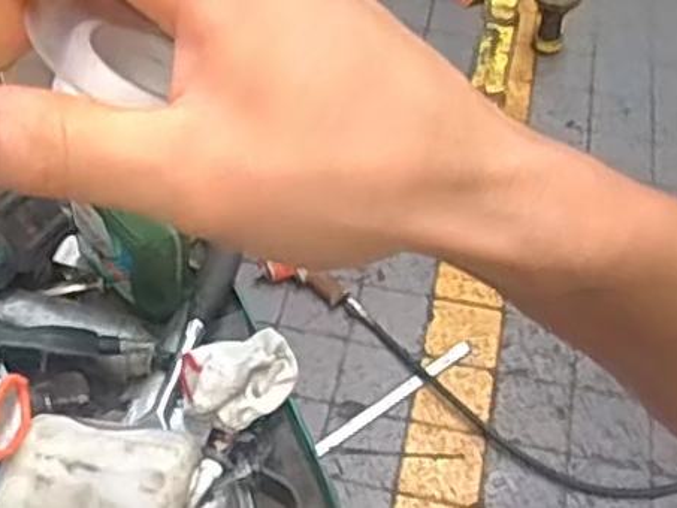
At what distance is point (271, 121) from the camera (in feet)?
0.669

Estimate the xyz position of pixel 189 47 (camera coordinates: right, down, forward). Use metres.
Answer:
(-0.035, -0.048, 0.215)

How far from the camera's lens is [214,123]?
206mm

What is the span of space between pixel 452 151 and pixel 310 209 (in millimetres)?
37

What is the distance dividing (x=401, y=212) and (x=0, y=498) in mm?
514

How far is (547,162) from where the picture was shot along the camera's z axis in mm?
234

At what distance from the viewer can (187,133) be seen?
0.675ft

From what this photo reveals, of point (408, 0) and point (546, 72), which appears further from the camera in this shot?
point (408, 0)

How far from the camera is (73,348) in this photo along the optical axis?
0.752m

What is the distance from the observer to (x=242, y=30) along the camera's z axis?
8.16 inches

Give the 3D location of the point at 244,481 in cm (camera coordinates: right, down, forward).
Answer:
(-7.8, 18.8, 76.3)

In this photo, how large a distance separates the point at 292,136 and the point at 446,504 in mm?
1586

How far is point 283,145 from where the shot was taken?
0.204 meters

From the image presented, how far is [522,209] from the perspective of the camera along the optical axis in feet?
0.750

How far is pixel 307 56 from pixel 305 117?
0.014 m

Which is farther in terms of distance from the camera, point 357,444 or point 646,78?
point 646,78

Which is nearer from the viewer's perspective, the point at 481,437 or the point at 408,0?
the point at 481,437

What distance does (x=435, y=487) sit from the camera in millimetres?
1719

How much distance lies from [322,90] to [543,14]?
97.46 inches

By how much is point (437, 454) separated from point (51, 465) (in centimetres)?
122.0

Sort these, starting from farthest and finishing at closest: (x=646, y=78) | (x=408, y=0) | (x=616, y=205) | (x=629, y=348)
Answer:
(x=408, y=0) → (x=646, y=78) → (x=629, y=348) → (x=616, y=205)

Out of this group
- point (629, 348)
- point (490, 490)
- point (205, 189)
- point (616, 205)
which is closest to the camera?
point (205, 189)

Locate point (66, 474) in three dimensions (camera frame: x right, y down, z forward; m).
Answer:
(-0.186, 0.151, 0.629)
